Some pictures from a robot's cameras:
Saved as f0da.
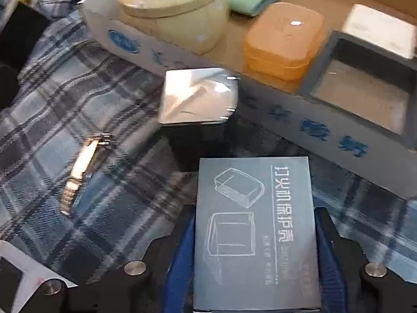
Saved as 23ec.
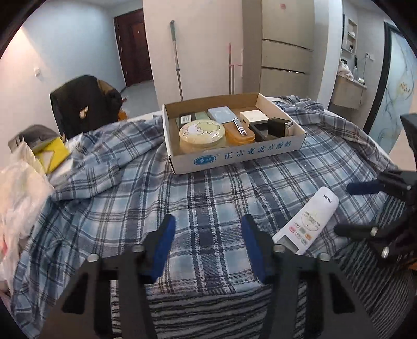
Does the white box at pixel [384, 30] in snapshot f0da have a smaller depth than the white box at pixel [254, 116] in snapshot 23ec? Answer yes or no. Yes.
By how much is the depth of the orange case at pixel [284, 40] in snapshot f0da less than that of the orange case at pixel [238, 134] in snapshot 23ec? 10.1 cm.
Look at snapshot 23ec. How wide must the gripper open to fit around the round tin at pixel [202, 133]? ~6.6 cm.
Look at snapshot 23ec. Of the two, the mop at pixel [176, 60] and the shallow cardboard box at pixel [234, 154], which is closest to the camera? The shallow cardboard box.
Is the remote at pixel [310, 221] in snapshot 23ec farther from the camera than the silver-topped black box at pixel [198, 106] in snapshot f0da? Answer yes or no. Yes.
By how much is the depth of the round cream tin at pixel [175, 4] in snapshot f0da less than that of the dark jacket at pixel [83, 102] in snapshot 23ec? 76.0 cm.
